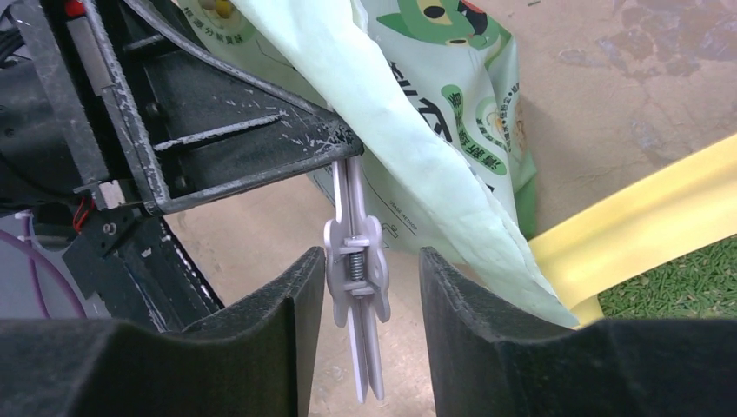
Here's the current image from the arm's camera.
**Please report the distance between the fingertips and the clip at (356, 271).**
0.5 in.

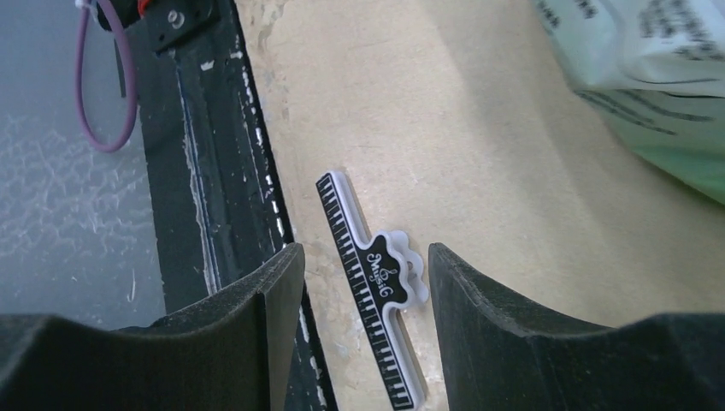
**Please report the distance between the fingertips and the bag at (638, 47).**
4.3 in.

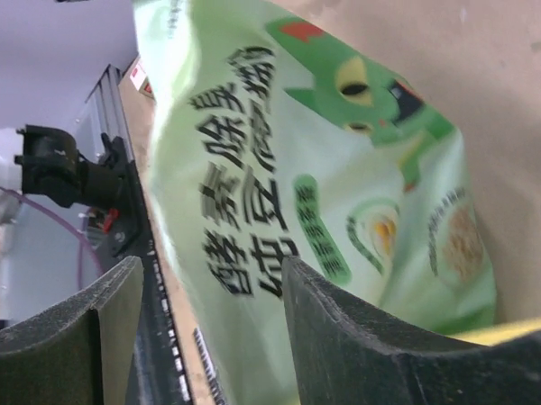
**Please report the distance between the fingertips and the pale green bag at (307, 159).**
2.9 in.

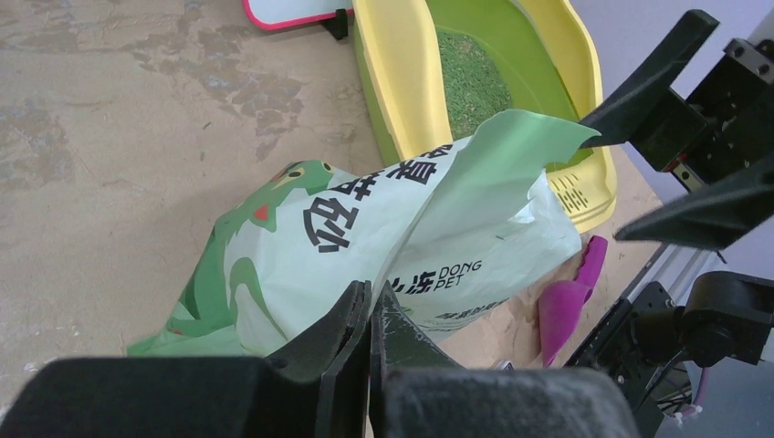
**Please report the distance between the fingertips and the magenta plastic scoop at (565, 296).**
14.1 in.

